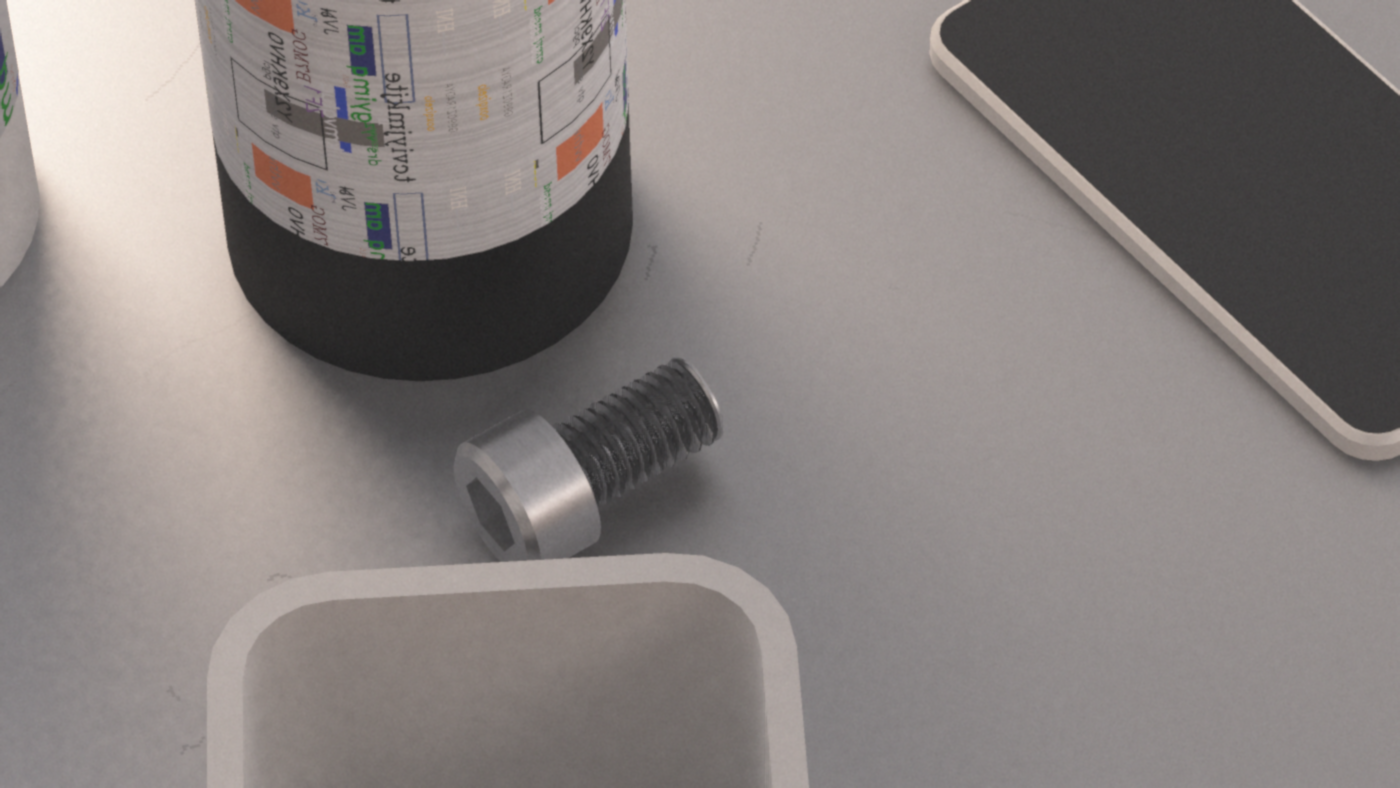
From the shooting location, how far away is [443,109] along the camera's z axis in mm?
1055

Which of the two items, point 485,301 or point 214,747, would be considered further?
point 485,301

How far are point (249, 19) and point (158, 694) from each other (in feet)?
0.45

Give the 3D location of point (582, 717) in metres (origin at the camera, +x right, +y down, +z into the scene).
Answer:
(-0.022, 0.062, 1.013)

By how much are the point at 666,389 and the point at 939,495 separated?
6.2cm

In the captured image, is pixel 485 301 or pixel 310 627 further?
pixel 485 301

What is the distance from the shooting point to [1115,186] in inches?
44.94

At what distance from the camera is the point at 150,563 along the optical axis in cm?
109.3

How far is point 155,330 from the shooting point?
1.13 m

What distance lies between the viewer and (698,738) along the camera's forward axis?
1.02 metres

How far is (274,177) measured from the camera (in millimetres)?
1084

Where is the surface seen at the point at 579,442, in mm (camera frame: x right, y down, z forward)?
(-24, 10, 1080)

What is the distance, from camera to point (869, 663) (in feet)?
3.53

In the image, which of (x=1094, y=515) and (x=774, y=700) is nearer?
(x=774, y=700)

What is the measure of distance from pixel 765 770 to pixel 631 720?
0.134ft

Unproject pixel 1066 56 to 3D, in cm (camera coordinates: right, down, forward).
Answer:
(8.0, -7.4, 116.5)

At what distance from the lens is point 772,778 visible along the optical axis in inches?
37.49

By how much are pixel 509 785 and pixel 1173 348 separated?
18.7cm

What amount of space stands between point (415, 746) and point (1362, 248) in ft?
0.81

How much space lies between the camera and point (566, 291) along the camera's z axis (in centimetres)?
111.8

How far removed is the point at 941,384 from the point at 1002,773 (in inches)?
3.91
